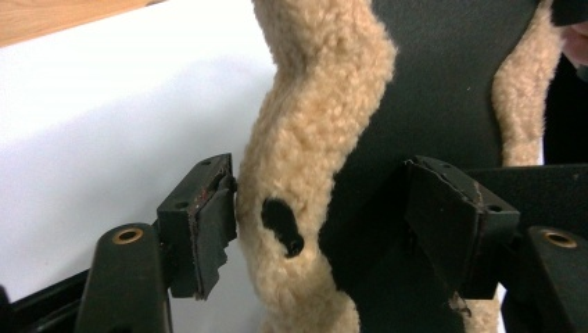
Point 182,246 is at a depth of 6.7 cm.
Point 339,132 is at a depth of 8.0 cm.
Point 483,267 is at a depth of 7.0 cm.
